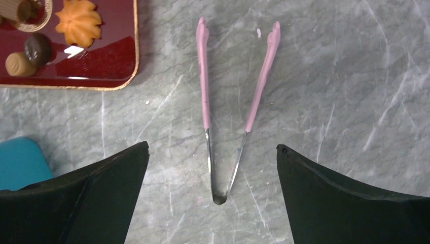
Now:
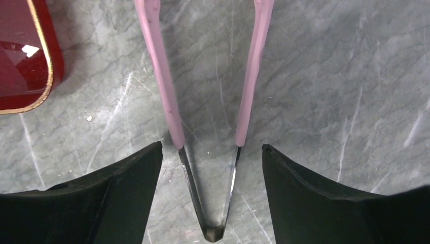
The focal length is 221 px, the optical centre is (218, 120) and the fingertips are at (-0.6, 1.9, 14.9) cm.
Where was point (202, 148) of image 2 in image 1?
[220, 133]
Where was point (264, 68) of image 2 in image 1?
[269, 83]
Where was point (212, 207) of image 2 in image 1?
[220, 179]
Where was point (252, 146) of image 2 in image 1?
[255, 136]
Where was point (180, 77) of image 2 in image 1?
[213, 82]
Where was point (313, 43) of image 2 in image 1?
[303, 71]
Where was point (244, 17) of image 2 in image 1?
[260, 49]
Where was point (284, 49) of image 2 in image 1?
[284, 72]
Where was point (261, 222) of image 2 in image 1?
[256, 197]
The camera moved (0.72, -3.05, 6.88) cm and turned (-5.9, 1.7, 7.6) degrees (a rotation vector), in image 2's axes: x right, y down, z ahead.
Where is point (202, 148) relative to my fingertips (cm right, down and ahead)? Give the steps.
Match in image 1: (220, 133)
Lens distortion: small
Corrected for the turn = (220, 133) rotated by (5.9, -1.7, -7.6) degrees = (214, 110)
Shift in y = 110 − 148 = -38 px
Pixels from centre = 110 − 120 = -10 px
Depth = (focal length × move down − pixels from centre × move ahead) / shift = (221 × (-3.05) − (-10) × 6.88) / (-38) = (-674.05 − (-68.8)) / (-38) = -605.25 / (-38) = 15.9 cm
Right of the camera = (x − centre x) × depth / focal length = (202 − 218) × 15.9 / 221 = -1.2 cm
Down from the camera = (y − centre y) × depth / focal length = (148 − 120) × 15.9 / 221 = 2.0 cm
Offset = (right, down, depth) − fingertips = (-1.2, 2.0, 15.9) − (-0.6, 1.9, 14.9) = (-0.6, 0.1, 1.0) cm
Would closing now pinch that exact spot? maybe
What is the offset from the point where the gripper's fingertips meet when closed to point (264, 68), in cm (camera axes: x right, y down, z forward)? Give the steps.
Match in image 1: (269, 83)
Lens distortion: small
Corrected for the turn = (269, 83) rotated by (5.9, -1.7, -7.6) degrees = (256, 53)
Shift in y = 53 − 68 = -15 px
Pixels from centre = 53 − 120 = -67 px
Depth = (focal length × move down − pixels from centre × move ahead) / shift = (221 × (-3.05) − (-67) × 6.88) / (-15) = (-674.05 − (-460.96)) / (-15) = -213.09 / (-15) = 14.2 cm
Right of the camera = (x − centre x) × depth / focal length = (264 − 218) × 14.2 / 221 = 3.0 cm
Down from the camera = (y − centre y) × depth / focal length = (68 − 120) × 14.2 / 221 = -3.3 cm
Offset = (right, down, depth) − fingertips = (3.0, -3.3, 14.2) − (-0.6, 1.9, 14.9) = (3.6, -5.2, -0.7) cm
Would closing now pinch that exact spot? no
